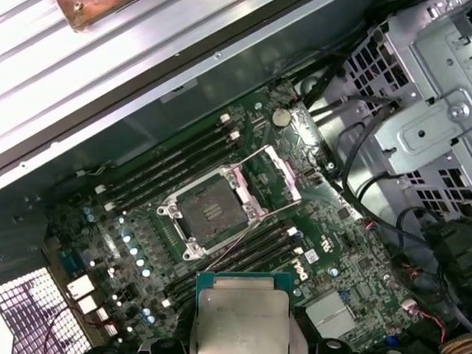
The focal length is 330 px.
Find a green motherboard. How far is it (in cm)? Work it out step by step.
Pixel: (236, 195)
Opposite edges: (107, 327), (345, 202)
Span in the image = sqrt((345 - 107)^2 + (327 - 202)^2) = 269 px
True span ≈ 28.2 cm
Depth = focal length * true span / span in the image = 330 * 28.2 / 269 = 34.6 cm
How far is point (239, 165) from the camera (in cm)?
35.0
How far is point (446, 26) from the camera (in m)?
0.272
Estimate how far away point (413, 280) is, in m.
0.346
